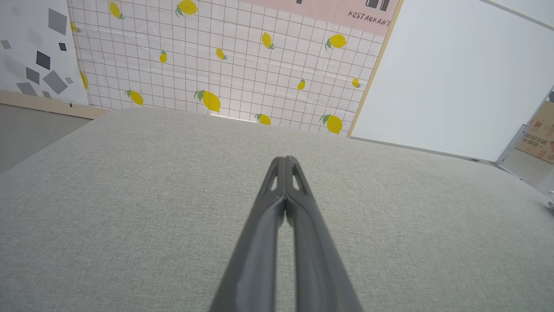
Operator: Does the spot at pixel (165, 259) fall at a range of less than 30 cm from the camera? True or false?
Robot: true
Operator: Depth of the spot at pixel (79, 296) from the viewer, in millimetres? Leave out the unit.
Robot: 157
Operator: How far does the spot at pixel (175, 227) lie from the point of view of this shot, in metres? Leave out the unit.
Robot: 0.221
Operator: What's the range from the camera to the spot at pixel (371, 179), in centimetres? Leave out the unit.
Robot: 35.5
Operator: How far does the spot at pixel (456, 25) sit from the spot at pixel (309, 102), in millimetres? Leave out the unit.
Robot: 772
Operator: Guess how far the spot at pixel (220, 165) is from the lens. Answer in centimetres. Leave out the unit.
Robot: 31.5
